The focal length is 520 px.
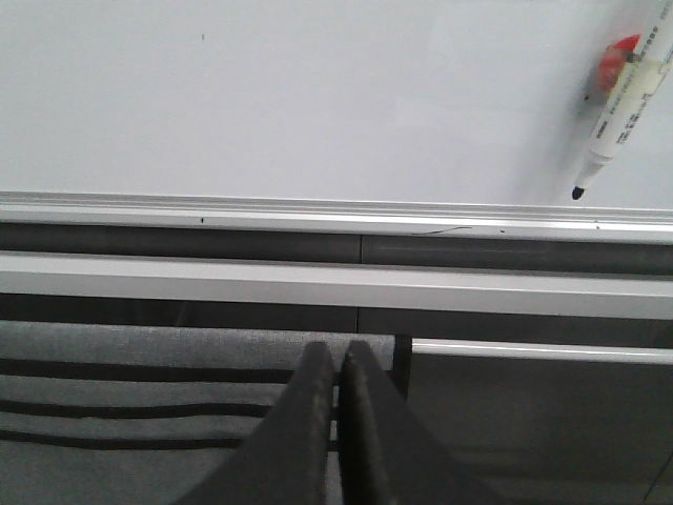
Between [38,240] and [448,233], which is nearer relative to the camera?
[448,233]

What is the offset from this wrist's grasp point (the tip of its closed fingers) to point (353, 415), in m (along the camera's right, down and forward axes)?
(0.003, -0.004, -0.033)

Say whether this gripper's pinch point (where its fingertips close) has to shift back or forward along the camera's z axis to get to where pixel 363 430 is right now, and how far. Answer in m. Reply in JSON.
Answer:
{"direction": "back", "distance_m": 0.038}

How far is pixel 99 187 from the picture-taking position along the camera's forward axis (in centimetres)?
29.3

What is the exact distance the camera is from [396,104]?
0.256m

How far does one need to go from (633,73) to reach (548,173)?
0.066 meters

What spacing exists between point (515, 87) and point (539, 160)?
0.042m

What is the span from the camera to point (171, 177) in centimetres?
28.6

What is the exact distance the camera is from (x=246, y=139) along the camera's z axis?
271mm

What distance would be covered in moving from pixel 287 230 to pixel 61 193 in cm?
12.9

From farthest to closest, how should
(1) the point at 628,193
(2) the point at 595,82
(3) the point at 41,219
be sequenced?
(3) the point at 41,219 > (1) the point at 628,193 > (2) the point at 595,82

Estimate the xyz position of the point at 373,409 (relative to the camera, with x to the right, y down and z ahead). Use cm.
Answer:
(0.6, 2.9, 8.4)

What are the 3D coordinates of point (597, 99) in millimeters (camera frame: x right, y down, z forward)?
(125, -63, 250)

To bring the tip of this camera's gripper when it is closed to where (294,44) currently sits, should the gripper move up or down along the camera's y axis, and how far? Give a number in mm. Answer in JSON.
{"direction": "up", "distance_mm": 120}

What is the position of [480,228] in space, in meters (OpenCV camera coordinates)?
(0.079, -0.001, 0.288)

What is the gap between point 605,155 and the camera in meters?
0.235

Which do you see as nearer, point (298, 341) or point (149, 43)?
point (149, 43)

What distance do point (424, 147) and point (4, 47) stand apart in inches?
8.34

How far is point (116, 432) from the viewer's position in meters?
0.405

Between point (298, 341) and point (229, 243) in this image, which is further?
point (298, 341)

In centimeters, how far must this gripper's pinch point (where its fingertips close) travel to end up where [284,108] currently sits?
17.5

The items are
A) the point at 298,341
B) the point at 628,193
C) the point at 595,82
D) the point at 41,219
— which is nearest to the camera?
the point at 595,82

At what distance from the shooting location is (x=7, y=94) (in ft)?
0.872

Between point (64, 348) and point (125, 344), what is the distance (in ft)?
0.145

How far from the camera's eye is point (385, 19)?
0.235m

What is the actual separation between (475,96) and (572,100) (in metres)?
0.046

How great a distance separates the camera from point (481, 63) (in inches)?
9.56
